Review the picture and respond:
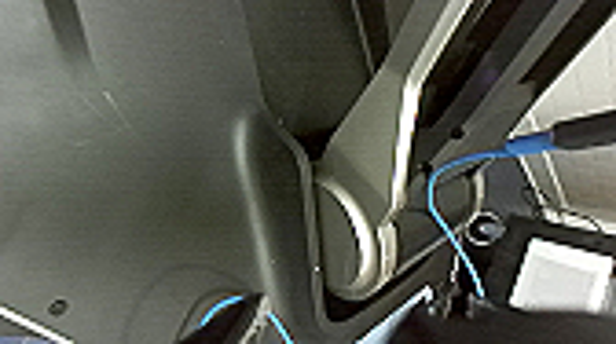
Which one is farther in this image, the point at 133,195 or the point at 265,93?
the point at 265,93

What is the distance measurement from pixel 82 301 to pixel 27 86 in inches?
5.36

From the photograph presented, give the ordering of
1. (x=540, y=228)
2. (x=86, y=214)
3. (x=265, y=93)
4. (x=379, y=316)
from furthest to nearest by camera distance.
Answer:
(x=540, y=228)
(x=379, y=316)
(x=265, y=93)
(x=86, y=214)

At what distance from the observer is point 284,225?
279 mm

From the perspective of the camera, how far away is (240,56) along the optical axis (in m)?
0.272

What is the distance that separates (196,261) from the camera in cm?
25.5

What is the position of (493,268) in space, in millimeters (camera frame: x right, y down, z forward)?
(659, 307, 1137)

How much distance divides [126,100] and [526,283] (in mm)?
1264

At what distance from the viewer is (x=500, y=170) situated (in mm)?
1428

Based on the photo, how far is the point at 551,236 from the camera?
3.528 ft

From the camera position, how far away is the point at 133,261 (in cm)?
22.8

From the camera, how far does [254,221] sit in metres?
0.281

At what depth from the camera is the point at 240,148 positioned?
10.63 inches

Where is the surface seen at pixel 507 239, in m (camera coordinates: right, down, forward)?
(0.718, 0.207, 1.150)

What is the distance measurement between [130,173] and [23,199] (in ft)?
0.191

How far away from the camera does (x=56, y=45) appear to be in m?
0.198

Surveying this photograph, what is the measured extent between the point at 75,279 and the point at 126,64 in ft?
0.476

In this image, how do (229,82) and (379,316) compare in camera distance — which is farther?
(379,316)

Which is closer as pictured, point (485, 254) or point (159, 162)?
point (159, 162)

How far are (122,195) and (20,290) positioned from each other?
3.00 inches

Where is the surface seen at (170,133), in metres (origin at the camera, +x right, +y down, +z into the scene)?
(-0.097, -0.035, 0.240)

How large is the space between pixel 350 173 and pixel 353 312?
0.161 metres

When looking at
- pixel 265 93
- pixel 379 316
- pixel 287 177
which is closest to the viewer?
pixel 287 177
